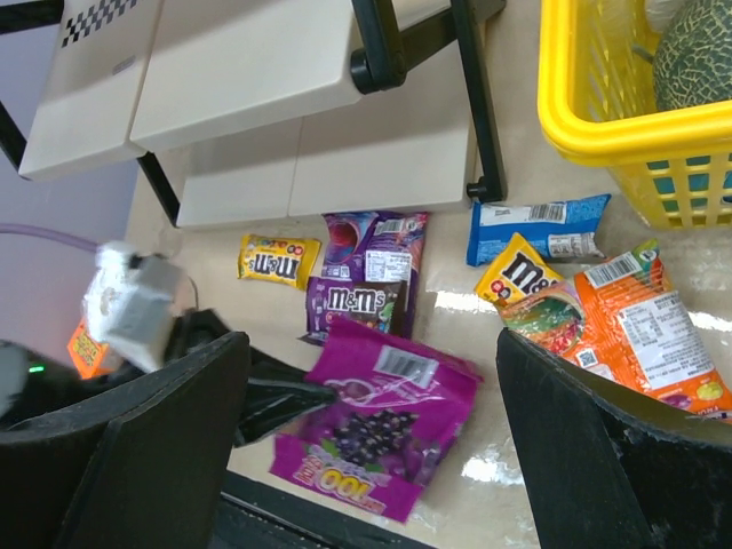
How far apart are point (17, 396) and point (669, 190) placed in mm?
381

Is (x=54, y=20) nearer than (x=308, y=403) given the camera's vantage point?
No

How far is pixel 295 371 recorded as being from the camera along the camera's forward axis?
35.3cm

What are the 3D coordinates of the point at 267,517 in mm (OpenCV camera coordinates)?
(-126, 276, 522)

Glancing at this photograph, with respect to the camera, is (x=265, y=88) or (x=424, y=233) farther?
(x=424, y=233)

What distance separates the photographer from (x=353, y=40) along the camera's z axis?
26.6cm

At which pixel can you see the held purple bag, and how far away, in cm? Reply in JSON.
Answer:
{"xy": [383, 424], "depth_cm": 36.6}

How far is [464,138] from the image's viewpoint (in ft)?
1.454

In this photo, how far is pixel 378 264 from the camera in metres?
0.466

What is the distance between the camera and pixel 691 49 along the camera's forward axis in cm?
27.6

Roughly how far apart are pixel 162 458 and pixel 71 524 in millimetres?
23

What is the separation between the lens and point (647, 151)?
0.166 m

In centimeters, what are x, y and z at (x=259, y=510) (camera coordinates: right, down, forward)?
(-13.8, 27.2, 53.0)

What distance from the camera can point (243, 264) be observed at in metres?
0.596

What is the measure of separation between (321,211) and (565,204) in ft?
0.877

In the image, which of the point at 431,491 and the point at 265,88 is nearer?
the point at 265,88

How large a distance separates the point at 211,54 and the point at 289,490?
0.448 metres

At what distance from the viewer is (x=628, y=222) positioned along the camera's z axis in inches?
14.76
